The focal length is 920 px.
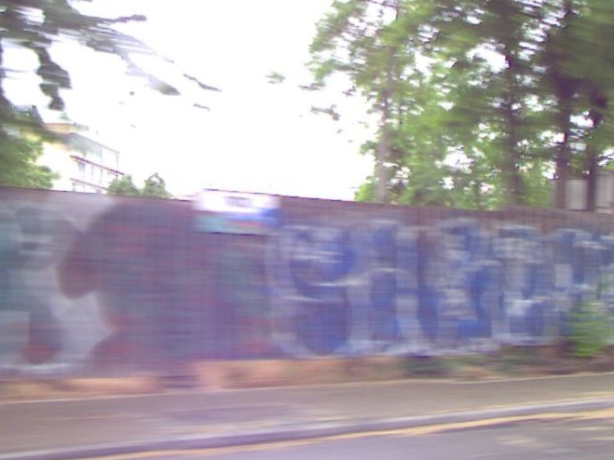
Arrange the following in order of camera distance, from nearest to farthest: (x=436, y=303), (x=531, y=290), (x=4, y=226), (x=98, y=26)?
(x=98, y=26), (x=4, y=226), (x=436, y=303), (x=531, y=290)

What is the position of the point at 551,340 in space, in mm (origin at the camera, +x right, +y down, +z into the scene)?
(3761, 1654, 14610)

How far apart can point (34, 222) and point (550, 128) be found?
8614 mm

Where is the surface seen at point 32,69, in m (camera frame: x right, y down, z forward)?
(-2.85, -1.60, 9.33)

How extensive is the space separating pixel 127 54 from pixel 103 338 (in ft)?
10.9

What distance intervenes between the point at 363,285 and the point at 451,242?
1.67m

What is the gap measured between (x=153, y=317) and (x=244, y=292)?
1315 millimetres

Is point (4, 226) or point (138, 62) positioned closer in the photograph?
point (4, 226)

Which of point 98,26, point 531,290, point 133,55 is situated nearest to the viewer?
point 98,26

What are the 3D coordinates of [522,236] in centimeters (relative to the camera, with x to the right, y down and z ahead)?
(327, 12, 1447)

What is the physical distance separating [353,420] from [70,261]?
3.87 meters

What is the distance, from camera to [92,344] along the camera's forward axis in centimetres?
1038

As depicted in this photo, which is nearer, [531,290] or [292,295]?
[292,295]

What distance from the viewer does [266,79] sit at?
28.4 metres

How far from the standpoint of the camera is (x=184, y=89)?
1168cm

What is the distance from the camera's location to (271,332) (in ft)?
38.8

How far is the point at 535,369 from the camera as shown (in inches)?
490

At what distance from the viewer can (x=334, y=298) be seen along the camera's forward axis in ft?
40.7

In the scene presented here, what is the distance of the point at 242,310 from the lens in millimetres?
11565

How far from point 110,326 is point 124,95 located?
2630 mm

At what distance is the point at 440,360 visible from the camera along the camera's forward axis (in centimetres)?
1322

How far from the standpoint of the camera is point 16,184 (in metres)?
9.88

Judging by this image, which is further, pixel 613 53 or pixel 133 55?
pixel 613 53
